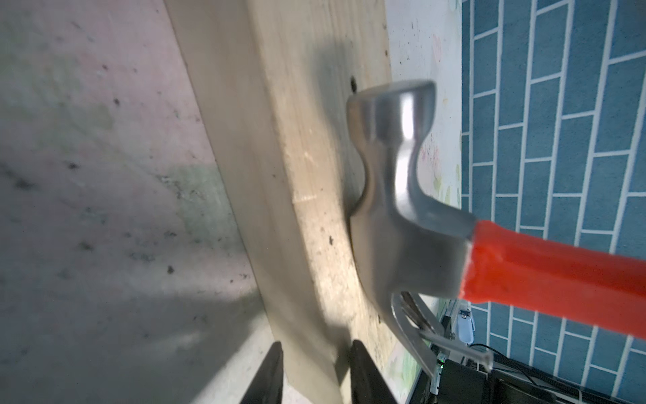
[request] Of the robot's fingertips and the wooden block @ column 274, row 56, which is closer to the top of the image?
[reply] the wooden block @ column 274, row 56
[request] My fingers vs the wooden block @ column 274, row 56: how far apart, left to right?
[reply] left by 1.1 centimeters
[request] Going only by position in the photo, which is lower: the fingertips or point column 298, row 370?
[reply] point column 298, row 370
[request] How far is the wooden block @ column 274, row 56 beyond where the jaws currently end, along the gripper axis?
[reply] 0.7 centimeters
